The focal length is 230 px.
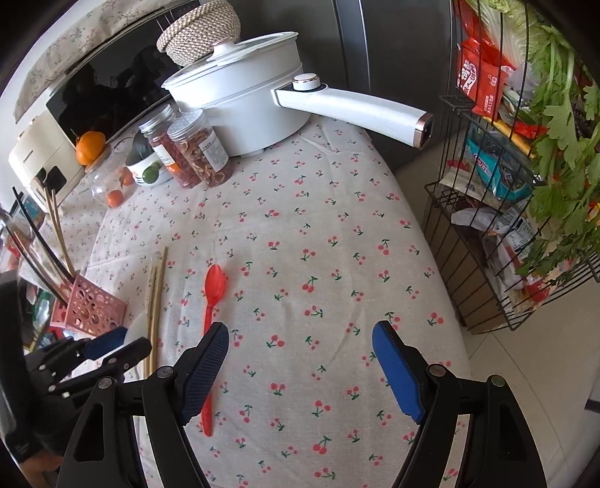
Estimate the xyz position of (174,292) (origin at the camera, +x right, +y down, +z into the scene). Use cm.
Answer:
(-16.0, 3.5, 25.8)

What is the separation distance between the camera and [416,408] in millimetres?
60

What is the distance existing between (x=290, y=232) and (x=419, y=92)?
22.36 inches

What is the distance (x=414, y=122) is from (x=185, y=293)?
1.018ft

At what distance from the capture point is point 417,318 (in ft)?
0.60

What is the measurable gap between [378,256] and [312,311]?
0.282ft

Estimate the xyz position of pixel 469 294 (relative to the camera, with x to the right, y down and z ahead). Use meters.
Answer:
(0.313, 0.055, 0.346)

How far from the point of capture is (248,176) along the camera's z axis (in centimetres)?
32.5

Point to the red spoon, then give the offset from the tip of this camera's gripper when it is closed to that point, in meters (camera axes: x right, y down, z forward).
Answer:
(212, 297), offset (-0.099, -0.001, 0.109)

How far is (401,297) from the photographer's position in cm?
19.8

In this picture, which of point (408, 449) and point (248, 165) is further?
point (248, 165)

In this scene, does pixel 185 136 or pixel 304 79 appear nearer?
pixel 304 79

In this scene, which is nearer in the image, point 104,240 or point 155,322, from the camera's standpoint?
point 155,322

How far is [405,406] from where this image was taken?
68 mm

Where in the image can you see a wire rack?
[506,188]

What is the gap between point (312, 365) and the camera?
189mm

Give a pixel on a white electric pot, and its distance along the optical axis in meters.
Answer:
(240, 105), 0.254 meters

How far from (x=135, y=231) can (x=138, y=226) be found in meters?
0.01

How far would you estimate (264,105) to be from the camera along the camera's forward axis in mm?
267

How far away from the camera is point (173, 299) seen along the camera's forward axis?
25.4 cm

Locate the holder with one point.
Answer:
[90,304]
